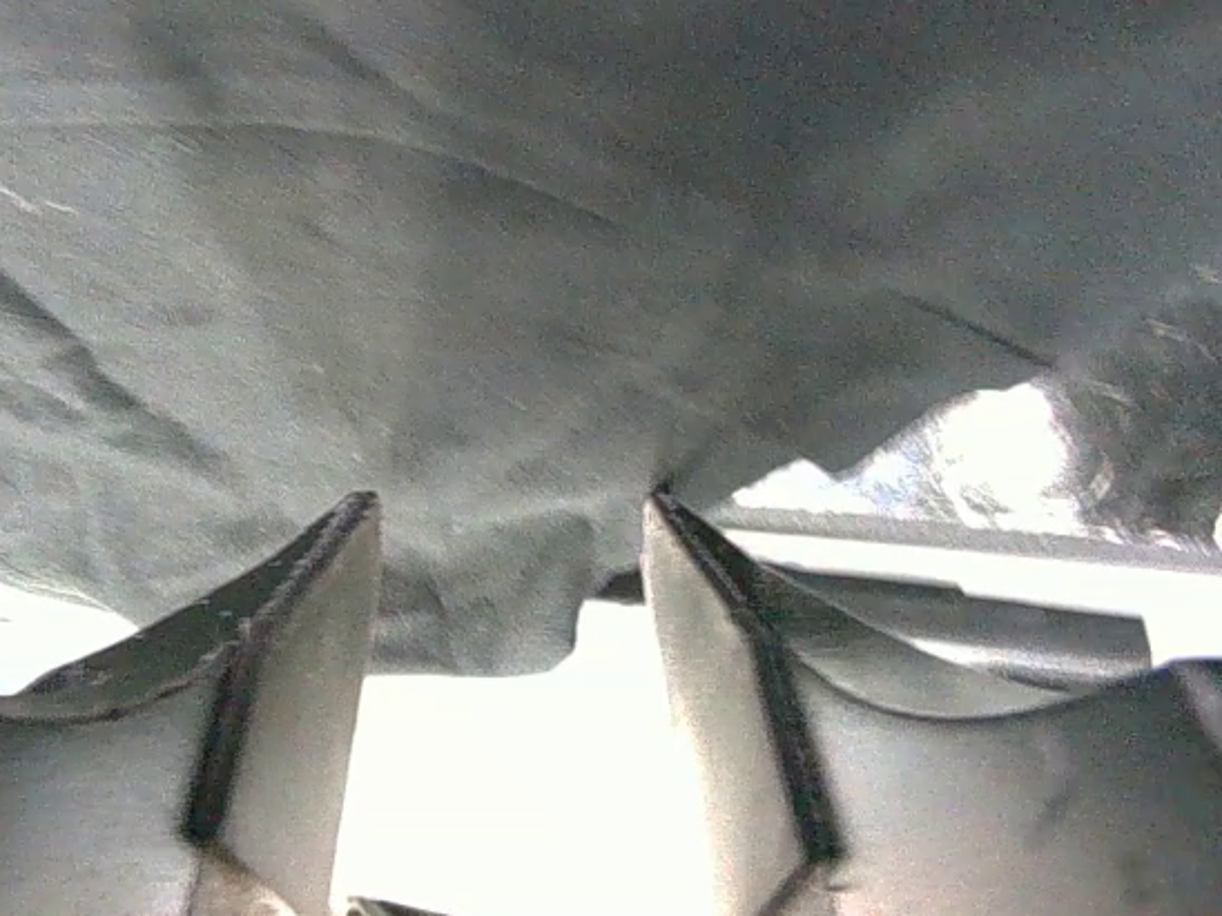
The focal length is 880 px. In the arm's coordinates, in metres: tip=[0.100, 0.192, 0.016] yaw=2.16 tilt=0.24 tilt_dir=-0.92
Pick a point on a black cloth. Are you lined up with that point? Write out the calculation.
Black cloth: pixel (511, 197)
Going straight down, the gripper lands at: (516, 484)
Offset right in the picture ≈ -0.001 m
Offset up in the picture ≈ 0.060 m
Picture right, in the arm's axes = (cos(yaw), sin(yaw)) = (cos(2.16), sin(2.16)) = (-0.556, 0.831)
Picture up, in the arm's axes = (-sin(yaw), cos(yaw)) = (-0.831, -0.556)
Move = offset right × picture right + offset up × picture up = -0.001 × (-0.556, 0.831) + 0.060 × (-0.831, -0.556) = (-0.049, -0.034) m
New position = tip + move = (0.100, 0.192) + (-0.049, -0.034) = (0.051, 0.158) m
Distance to move = √((-0.049)² + (-0.034)²) = 0.060 m
Lined up (within 0.02 m)? 0.060 ≥ 0.02, so no
